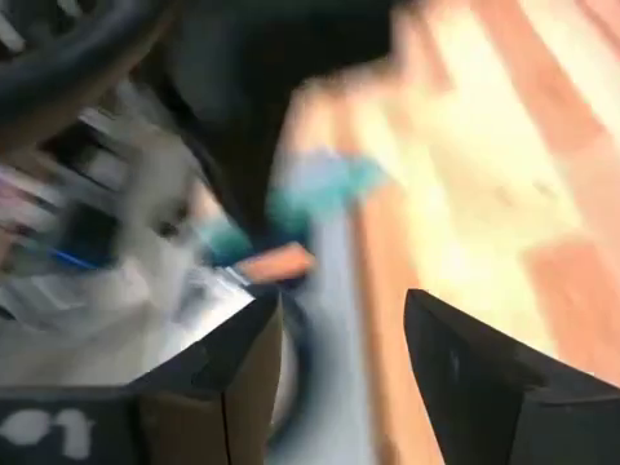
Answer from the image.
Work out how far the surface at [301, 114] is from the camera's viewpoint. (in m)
0.689 meters

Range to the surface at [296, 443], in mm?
384 millimeters

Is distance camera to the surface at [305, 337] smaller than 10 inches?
no

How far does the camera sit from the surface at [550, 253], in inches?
12.3 inches

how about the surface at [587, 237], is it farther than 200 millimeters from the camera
yes

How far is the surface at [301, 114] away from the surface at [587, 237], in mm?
485 millimeters

